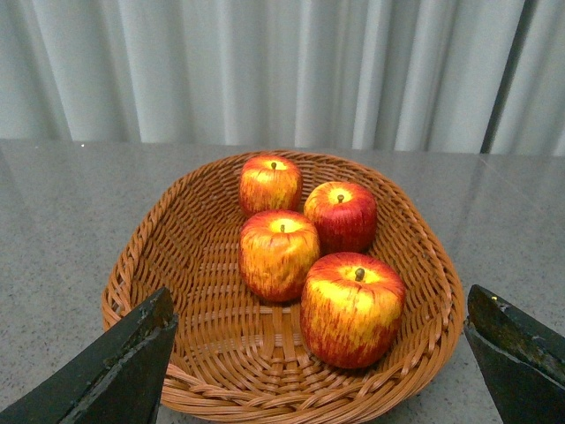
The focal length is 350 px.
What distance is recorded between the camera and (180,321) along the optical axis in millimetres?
267

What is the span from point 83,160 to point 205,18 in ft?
1.030

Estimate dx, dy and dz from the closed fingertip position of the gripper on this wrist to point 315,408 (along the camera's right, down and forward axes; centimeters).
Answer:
(0.5, 6.8, 5.7)

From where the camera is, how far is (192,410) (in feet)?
0.516

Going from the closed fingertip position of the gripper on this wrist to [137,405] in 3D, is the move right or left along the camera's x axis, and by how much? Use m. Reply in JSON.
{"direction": "left", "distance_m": 0.042}

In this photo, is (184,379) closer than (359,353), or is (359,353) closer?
(184,379)

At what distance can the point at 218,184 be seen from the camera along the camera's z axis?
408 millimetres

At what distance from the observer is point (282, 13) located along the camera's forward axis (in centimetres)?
58.7

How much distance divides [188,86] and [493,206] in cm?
54.4

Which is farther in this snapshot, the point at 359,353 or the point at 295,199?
the point at 295,199

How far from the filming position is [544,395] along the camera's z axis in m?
0.073

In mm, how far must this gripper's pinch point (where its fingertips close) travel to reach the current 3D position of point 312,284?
117

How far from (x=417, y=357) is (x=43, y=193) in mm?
511

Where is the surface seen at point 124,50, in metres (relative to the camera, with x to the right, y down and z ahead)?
(-0.273, -0.286, 0.602)

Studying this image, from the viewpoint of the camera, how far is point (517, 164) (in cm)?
60.9

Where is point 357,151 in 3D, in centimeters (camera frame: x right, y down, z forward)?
(14.1, -12.2, 65.8)

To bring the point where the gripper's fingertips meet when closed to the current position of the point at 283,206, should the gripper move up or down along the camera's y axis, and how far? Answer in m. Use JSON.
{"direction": "up", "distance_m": 0.029}

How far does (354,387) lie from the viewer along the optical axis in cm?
17.0

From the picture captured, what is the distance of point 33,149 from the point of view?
633 millimetres

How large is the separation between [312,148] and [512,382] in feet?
2.011

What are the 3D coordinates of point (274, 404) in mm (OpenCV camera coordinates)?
(-3, 86, 161)

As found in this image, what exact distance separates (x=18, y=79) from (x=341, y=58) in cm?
58.3

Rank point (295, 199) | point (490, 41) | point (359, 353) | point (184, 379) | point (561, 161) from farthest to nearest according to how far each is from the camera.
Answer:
point (561, 161) → point (490, 41) → point (295, 199) → point (359, 353) → point (184, 379)

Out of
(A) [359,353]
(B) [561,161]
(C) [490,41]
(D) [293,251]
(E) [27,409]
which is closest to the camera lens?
(E) [27,409]

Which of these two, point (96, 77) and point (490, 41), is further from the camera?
point (96, 77)

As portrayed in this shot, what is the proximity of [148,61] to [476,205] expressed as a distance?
566 millimetres

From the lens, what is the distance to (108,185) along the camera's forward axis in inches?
19.83
